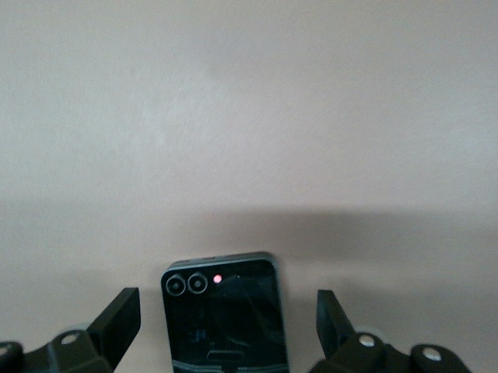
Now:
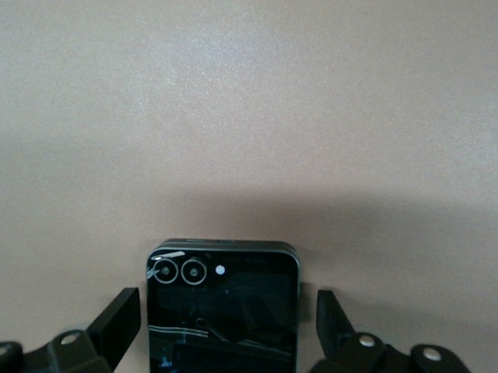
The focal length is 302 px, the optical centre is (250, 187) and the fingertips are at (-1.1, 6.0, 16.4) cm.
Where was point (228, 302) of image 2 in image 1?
[226, 303]
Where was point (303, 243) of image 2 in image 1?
[287, 249]
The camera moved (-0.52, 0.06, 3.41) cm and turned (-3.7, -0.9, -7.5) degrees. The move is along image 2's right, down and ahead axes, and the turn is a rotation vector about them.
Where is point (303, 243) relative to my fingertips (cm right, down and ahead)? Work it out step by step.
Same point in image 1: (287, 249)
Lens distortion: small
Corrected for the turn = (287, 249) rotated by (3.7, 0.9, 7.5) degrees = (284, 234)
Parallax in x = 284 - 303 = -19 px
Pixels from centre = 284 - 250 = 34 px
Depth = (focal length · move right - pixels from centre · move ahead) / parallax = (302 · (-0.52) - 34 · 3.41) / (-19) = (-157.04 - 115.94) / (-19) = -272.98 / (-19) = 14.4 cm
Right of the camera = (x - centre x) · depth / focal length = (303 - 250) · 14.4 / 302 = 2.5 cm
Down from the camera = (y - centre y) · depth / focal length = (243 - 187) · 14.4 / 302 = 2.7 cm
From the fingertips = (right, down, depth) - fingertips = (2.5, 2.7, 14.4) - (-1.1, 6.0, 16.4) = (3.6, -3.3, -2.0) cm
Between the fingers? no
